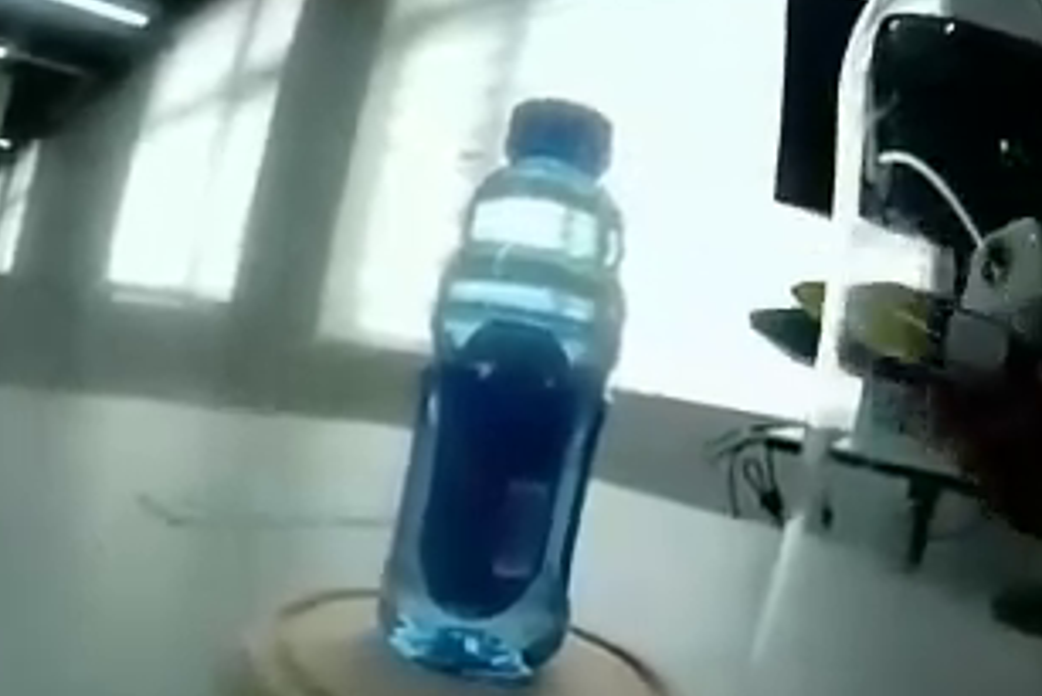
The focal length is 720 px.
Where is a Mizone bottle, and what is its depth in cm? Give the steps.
Location: (507, 415)
Endpoints: (424, 372), (605, 404)
Span in pixels = √((605 − 424)² + (404 − 372)²) = 184 px
Physical span ≈ 6.3 cm
Depth = focal length × physical span / span in pixels = 720 × 6.3 / 184 = 24.7 cm
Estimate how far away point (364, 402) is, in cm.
223.9
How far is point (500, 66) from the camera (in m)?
1.947
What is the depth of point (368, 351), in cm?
225.7
